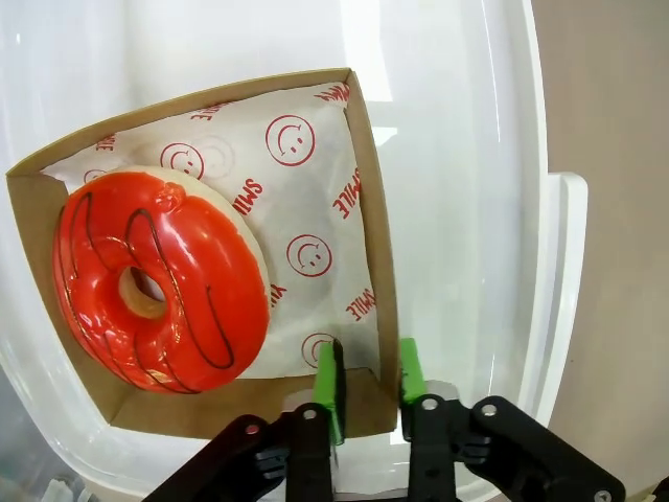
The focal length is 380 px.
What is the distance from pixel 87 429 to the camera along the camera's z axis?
198 mm

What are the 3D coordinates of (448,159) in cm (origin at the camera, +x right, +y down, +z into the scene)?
(4.1, -3.4, 12.8)

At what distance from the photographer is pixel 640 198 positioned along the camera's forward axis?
0.134m

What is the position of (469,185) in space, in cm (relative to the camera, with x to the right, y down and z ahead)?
(5.0, -2.6, 13.0)

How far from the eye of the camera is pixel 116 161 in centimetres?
12.7

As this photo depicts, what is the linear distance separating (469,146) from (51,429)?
0.966 ft

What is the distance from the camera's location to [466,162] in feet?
0.419

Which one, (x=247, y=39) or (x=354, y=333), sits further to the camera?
(x=354, y=333)

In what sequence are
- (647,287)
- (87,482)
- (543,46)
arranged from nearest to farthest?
(543,46) < (647,287) < (87,482)

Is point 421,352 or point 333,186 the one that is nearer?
point 333,186

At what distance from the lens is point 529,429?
85 mm

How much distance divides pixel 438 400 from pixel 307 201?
80mm

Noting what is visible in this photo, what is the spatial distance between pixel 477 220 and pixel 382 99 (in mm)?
56

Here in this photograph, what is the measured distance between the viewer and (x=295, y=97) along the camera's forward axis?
11.8 cm

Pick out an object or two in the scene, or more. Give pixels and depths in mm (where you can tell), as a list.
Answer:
- red donut (158, 283)
- cardboard box (361, 188): 129 mm

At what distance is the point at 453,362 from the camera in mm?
157

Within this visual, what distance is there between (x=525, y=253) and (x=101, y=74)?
182 mm

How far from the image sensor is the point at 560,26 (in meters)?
0.112
